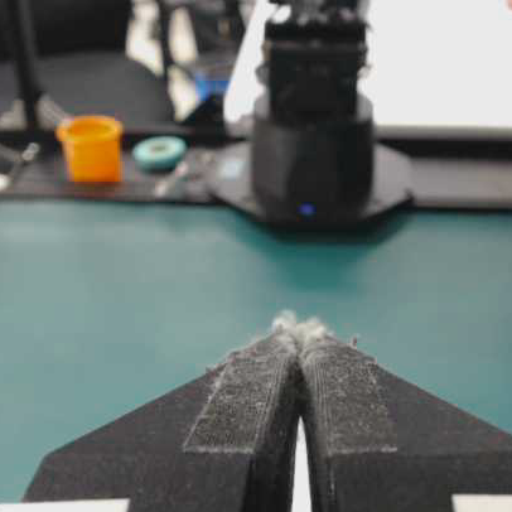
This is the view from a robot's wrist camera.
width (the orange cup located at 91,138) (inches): 2.3
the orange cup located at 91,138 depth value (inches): 33.4
